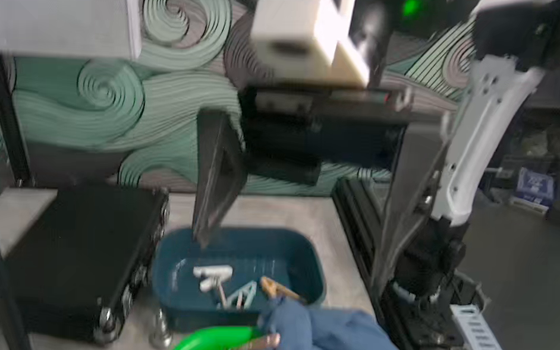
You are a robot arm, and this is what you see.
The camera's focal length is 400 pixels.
Straight-line distance, point (172, 291) to point (477, 261)?
A. 20.6 inches B. 13.9 inches
A
Straight-line distance, point (280, 129) to point (186, 65)?
A. 48.3 inches B. 22.6 inches
B
Straight-line distance, point (441, 126) to point (485, 255)?
A. 25.2 inches B. 14.7 inches C. 8.5 inches
A
Depth to point (186, 65), please.
A. 66.1 inches B. 30.7 inches
B
How much distance separates the camera from point (485, 255)?
A. 15.3 inches B. 30.8 inches C. 61.9 inches
B
Camera-to-point (280, 129) range?
A. 6.1 inches B. 31.4 inches C. 10.5 inches D. 18.2 inches
C
Which is closer to the camera if you compare point (172, 291) and point (441, 126)?
A. point (172, 291) B. point (441, 126)
B
What is the depth value of point (477, 261)?
A. 30.2 inches B. 55.7 inches C. 16.4 inches
A
